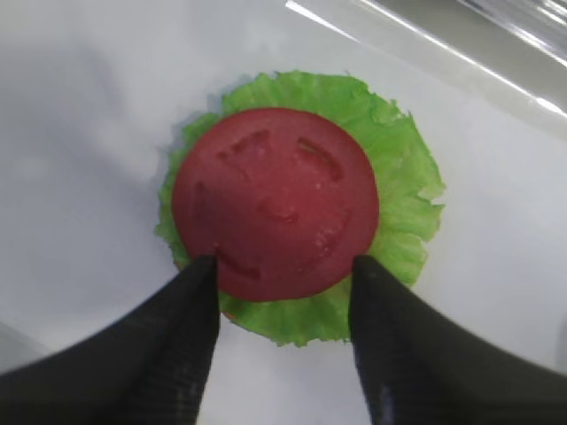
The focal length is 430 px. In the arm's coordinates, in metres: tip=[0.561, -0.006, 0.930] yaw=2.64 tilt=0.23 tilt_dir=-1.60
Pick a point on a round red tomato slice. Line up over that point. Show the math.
Round red tomato slice: at (276, 195)
Going straight down, the gripper lands at: (298, 257)
Offset right in the picture ~ -0.009 m
Offset up in the picture ~ 0.026 m
Picture right, in the arm's axes = (cos(yaw), sin(yaw)) = (cos(2.64), sin(2.64)) = (-0.877, 0.481)
Picture up, in the arm's axes = (-sin(yaw), cos(yaw)) = (-0.481, -0.877)
Move = offset right * picture right + offset up * picture up = -0.009 * (-0.877, 0.481) + 0.026 * (-0.481, -0.877) = (-0.005, -0.027) m
Goal = tip + move = (0.561, -0.006) + (-0.005, -0.027) = (0.556, -0.033) m
Distance to move = sqrt((-0.005)**2 + (-0.027)**2) = 0.027 m
Already lined up (within 0.02 m)? 0.027 >= 0.02, so no
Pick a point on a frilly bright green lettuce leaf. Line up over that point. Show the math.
Frilly bright green lettuce leaf: at (408, 179)
Going straight down, the gripper lands at: (298, 257)
Offset right in the picture ~ 0.045 m
Offset up in the picture ~ 0.030 m
Picture right, in the arm's axes = (cos(yaw), sin(yaw)) = (cos(2.64), sin(2.64)) = (-0.877, 0.481)
Picture up, in the arm's axes = (-sin(yaw), cos(yaw)) = (-0.481, -0.877)
Move = offset right * picture right + offset up * picture up = 0.045 * (-0.877, 0.481) + 0.030 * (-0.481, -0.877) = (-0.054, -0.005) m
Goal = tip + move = (0.561, -0.006) + (-0.054, -0.005) = (0.507, -0.011) m
Distance to move = sqrt((-0.054)**2 + (-0.005)**2) = 0.054 m
Already lined up (within 0.02 m)? 0.054 >= 0.02, so no
